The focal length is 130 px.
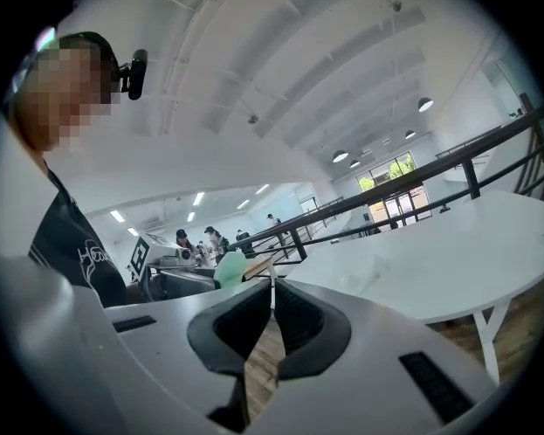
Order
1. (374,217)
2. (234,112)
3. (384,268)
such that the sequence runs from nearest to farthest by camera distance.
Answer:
(384,268), (234,112), (374,217)

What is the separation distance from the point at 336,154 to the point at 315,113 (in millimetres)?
1566

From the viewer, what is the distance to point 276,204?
6237mm

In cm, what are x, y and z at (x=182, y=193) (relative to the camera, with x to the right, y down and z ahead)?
(-182.7, -49.2, 238.0)

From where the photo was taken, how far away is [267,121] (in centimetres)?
345.0

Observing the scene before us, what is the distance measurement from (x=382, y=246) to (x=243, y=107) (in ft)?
11.60

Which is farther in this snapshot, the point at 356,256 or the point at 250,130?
the point at 250,130

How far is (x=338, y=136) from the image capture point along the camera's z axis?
5.13 m

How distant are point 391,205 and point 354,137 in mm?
4481

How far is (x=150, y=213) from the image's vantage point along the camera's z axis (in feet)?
15.65

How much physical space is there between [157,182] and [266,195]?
482.3 centimetres

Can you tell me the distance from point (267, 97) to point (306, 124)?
204.6 centimetres

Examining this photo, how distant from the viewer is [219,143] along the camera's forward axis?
2982 mm

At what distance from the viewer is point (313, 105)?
3.25 meters

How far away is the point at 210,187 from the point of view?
2.76m

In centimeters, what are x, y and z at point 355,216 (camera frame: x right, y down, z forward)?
(508.5, -9.2, 723.1)

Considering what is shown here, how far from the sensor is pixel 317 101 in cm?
312.6

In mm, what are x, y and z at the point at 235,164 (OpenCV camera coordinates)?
(-965, -1391, 3288)

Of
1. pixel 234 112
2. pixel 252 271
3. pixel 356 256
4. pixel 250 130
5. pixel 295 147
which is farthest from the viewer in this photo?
pixel 295 147

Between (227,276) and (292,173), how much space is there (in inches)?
203.57

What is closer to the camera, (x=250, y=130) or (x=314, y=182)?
(x=250, y=130)

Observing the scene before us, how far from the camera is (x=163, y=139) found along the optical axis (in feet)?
6.74

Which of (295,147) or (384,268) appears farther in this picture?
(295,147)
